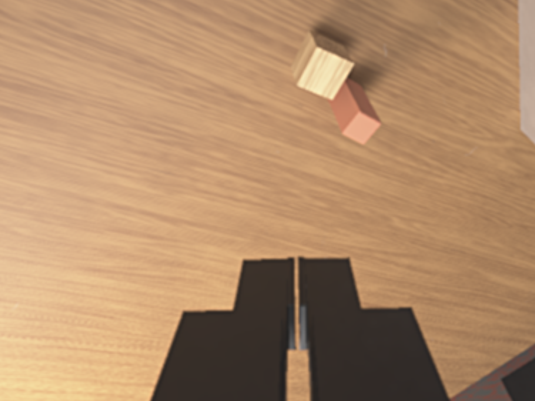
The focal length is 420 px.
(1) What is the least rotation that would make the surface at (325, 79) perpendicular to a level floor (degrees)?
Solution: 90°
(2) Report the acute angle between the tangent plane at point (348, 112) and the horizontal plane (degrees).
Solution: 89°
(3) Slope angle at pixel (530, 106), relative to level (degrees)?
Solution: 90°
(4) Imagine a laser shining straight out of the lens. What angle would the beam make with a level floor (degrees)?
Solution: 47°
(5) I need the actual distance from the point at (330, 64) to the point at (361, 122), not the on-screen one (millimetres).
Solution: 41 mm
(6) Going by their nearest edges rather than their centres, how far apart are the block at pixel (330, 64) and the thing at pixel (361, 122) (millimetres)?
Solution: 8 mm
